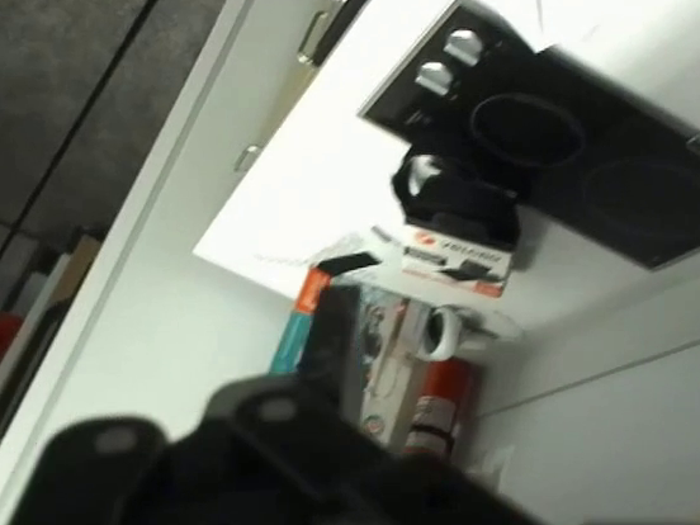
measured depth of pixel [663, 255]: 1.3 metres
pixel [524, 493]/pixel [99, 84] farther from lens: Pixel [99, 84]
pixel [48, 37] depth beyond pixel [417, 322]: 1.5 metres
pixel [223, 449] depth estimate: 0.1 metres
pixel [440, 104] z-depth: 1.2 metres
